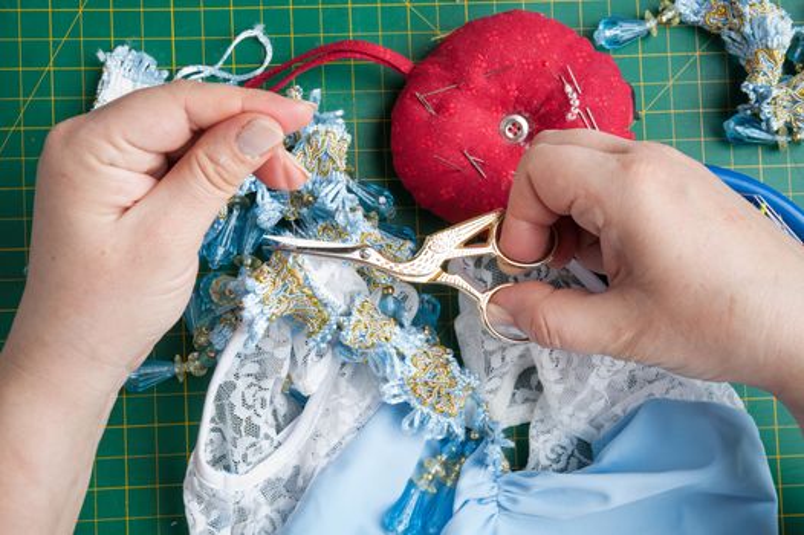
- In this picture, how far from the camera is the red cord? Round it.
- 19 inches
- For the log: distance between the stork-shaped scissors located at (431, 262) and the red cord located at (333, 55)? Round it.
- 4 inches
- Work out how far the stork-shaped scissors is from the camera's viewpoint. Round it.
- 17 inches
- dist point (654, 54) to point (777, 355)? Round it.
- 6 inches
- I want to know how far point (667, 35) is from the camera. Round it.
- 20 inches
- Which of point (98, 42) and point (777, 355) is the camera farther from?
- point (98, 42)
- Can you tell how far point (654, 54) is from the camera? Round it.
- 20 inches
